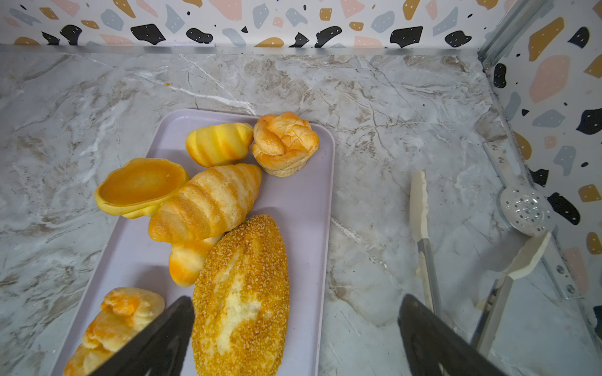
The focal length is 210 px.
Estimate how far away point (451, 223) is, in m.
0.278
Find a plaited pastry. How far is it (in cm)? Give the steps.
Pixel: (287, 141)
Endpoints: (264, 115), (301, 168)
Apparent size = sqrt((301 - 264)^2 + (168 - 115)^2) = 65 px
Real size ≈ 8.4 cm
Distance from the camera = focal length * real size / apparent size = 210 * 8.4 / 65 = 27.1 cm
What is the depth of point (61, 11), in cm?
38.0
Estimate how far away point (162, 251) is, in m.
0.265
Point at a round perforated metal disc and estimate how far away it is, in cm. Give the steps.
Pixel: (525, 206)
Endpoints: (523, 186), (528, 234)
Apparent size = sqrt((528 - 523)^2 + (234 - 186)^2) = 48 px
Real size ≈ 6.2 cm
Distance from the camera = focal length * real size / apparent size = 210 * 6.2 / 48 = 27.1 cm
